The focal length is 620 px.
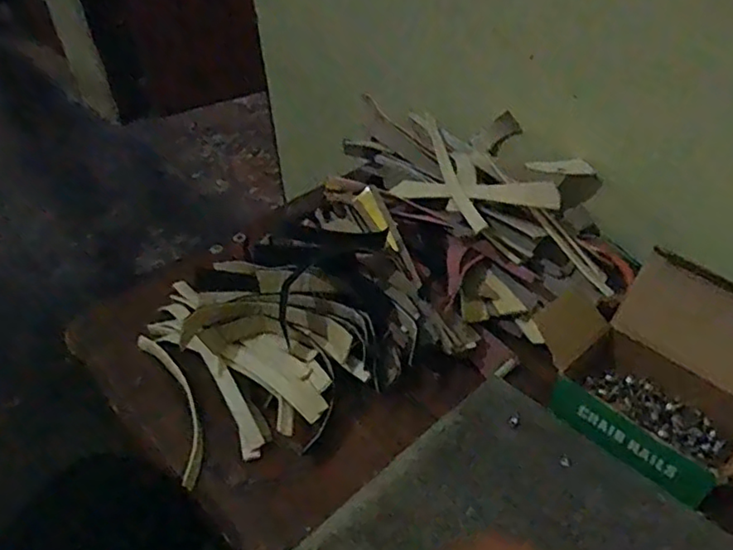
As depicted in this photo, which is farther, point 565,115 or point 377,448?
point 565,115

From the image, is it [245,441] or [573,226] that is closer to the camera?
[245,441]

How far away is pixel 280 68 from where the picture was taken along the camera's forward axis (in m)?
1.03

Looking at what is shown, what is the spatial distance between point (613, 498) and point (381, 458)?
0.16 meters

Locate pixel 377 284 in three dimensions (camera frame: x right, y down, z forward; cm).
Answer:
(0.9, 0.8, 53.5)

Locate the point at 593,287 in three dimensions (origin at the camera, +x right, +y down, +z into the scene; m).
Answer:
(0.200, 0.011, 0.544)

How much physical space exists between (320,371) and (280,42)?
706 mm

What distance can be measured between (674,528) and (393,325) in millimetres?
238

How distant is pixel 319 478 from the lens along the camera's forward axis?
44.5 centimetres

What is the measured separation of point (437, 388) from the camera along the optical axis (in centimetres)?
51.1

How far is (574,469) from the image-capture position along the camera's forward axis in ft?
1.42

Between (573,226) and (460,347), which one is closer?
(460,347)

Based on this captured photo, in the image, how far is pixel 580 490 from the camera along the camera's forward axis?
0.42 m

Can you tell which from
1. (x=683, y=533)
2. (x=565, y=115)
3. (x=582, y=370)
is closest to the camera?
(x=683, y=533)

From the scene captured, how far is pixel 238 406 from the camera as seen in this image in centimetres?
48.1

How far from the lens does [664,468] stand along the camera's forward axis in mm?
424

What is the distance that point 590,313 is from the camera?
0.47 m

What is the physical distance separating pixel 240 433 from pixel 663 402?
0.32m

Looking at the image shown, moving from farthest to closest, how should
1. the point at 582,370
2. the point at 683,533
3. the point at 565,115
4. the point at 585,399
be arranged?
the point at 565,115 > the point at 582,370 > the point at 585,399 > the point at 683,533

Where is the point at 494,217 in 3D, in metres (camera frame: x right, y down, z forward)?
(0.118, -0.053, 0.571)

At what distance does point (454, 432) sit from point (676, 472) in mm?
152

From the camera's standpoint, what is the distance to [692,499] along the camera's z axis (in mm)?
414

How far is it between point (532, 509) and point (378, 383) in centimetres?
14.8
